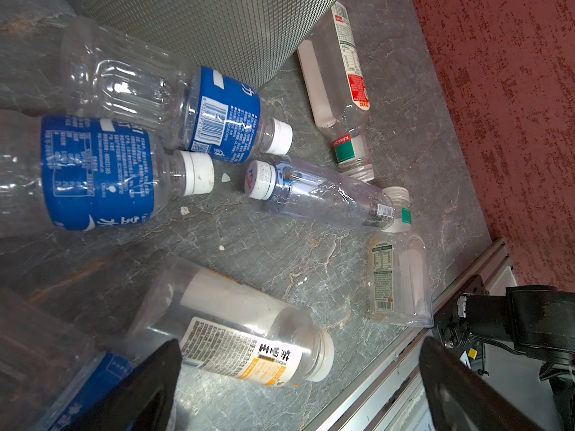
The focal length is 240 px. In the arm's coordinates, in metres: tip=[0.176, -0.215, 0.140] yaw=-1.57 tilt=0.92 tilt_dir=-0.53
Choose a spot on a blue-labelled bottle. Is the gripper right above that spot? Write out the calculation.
Blue-labelled bottle: pixel (128, 81)
Spot straight below the gripper: (231, 330)
Gap right in the image ≈ -0.076 m
Gap up in the image ≈ 0.139 m
Image right, in the arm's axes = (cos(yaw), sin(yaw)) = (cos(-1.57), sin(-1.57)) = (0.001, -1.000)
Image up, in the arm's axes = (-sin(yaw), cos(yaw)) = (1.000, 0.001)
Move = gap right × image right + gap up × image up = -0.076 × (0.001, -1.000) + 0.139 × (1.000, 0.001) = (0.139, 0.076) m
Goal = tip + move = (0.176, -0.215) + (0.139, 0.076) = (0.315, -0.139) m
Length of the move = √(0.139² + 0.076²) = 0.158 m
Lined up (within 0.02 m)? 0.158 ≥ 0.02, so no
